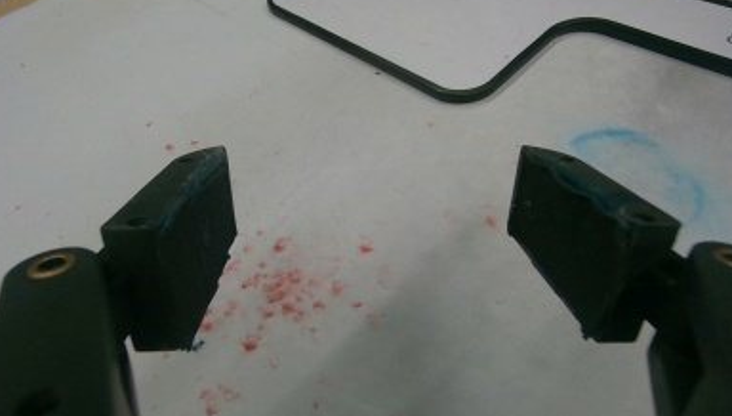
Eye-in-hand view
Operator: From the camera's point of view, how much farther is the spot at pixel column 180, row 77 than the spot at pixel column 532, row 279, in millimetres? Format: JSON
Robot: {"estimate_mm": 85}
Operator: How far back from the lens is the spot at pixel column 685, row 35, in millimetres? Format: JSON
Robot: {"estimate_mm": 185}
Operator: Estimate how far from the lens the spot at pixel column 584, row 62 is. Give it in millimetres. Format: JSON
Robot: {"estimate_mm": 189}
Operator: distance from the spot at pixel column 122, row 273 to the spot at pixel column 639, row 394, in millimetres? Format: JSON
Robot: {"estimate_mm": 131}
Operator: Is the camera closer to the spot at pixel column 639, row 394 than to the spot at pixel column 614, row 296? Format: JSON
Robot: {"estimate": false}
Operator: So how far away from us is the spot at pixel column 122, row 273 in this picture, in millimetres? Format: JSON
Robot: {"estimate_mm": 73}
